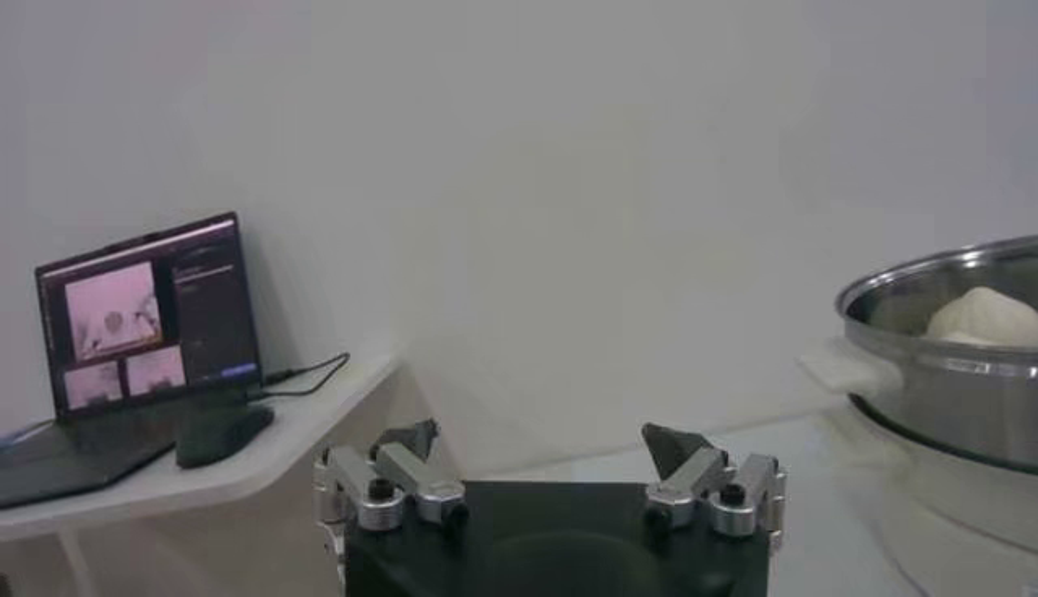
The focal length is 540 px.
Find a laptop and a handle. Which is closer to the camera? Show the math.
Laptop: pixel (146, 307), depth: about 79.0 cm
Handle: pixel (845, 367), depth: about 37.2 cm
Compare the depths: 37.2 < 79.0
Closer to the camera: handle
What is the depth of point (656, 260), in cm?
70.1
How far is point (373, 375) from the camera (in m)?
0.691
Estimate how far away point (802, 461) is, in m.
0.601
